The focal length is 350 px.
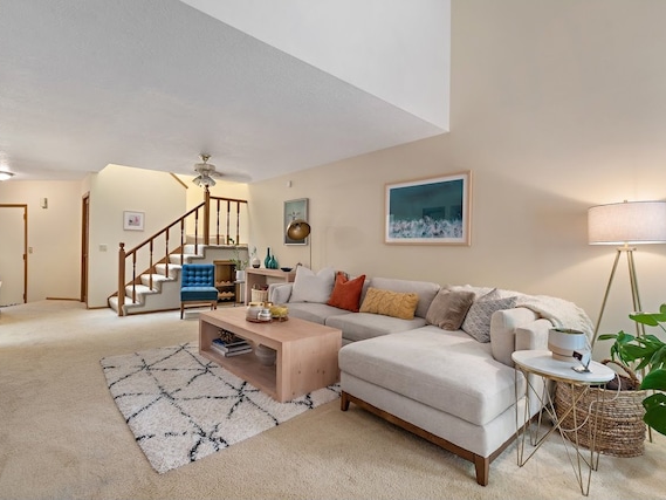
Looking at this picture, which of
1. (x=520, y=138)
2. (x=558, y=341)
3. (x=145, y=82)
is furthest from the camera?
(x=520, y=138)

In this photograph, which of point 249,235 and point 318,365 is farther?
point 249,235

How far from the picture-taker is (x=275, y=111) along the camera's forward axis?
3.16 meters

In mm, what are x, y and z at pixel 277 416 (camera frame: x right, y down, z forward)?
(-377, 1123, 2318)

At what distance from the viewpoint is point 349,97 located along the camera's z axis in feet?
9.29

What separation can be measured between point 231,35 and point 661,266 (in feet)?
10.6

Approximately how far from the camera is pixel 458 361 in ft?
6.76

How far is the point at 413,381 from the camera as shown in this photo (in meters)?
1.98

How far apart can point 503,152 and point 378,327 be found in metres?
1.98

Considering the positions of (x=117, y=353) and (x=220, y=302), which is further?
(x=220, y=302)

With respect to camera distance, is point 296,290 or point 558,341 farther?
point 296,290

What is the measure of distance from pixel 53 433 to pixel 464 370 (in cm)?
245

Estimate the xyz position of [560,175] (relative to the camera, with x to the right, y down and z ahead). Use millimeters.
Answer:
(1875, -621, 2941)

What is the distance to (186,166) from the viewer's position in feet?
17.6

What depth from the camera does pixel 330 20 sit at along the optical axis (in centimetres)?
239

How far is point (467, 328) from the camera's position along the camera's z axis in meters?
2.77

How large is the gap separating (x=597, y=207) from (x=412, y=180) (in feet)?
6.04

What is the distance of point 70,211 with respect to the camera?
276 inches

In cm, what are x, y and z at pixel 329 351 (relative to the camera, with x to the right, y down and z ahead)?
(-3, 83, 280)

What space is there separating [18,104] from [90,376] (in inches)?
95.8

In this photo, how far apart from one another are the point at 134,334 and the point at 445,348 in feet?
12.7

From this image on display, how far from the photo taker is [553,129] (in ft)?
9.67

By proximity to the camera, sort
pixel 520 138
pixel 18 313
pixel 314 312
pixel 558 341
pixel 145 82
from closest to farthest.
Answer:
pixel 558 341, pixel 145 82, pixel 520 138, pixel 314 312, pixel 18 313
